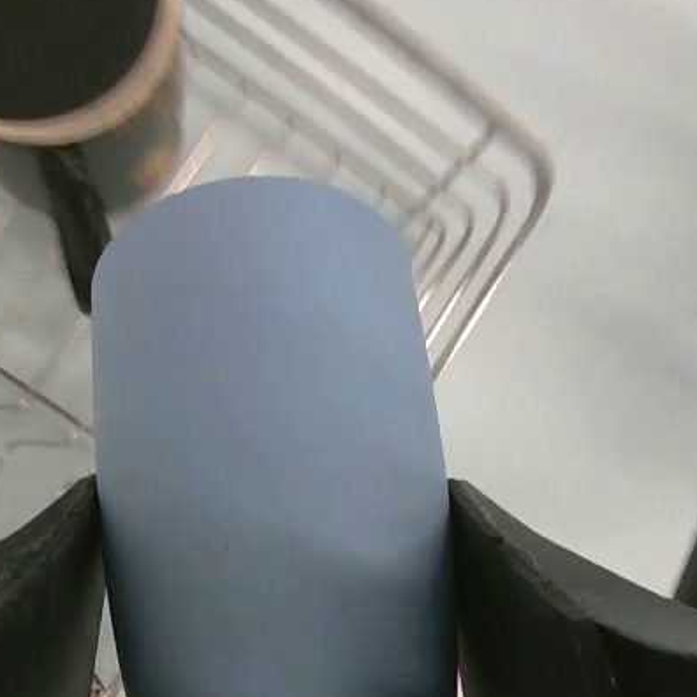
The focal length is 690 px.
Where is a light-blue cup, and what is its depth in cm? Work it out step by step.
Pixel: (250, 340)
Opposite edges: (99, 496), (444, 466)
Size in pixels = √((444 - 99)² + (496 - 466)²) = 346 px
Actual size ≈ 6.4 cm
Depth = focal length · actual size / size in pixels = 690 · 6.4 / 346 = 12.8 cm
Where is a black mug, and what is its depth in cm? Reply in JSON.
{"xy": [30, 58], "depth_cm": 23.2}
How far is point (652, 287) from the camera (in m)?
0.405
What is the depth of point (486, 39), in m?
0.387
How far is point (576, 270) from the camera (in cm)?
39.8
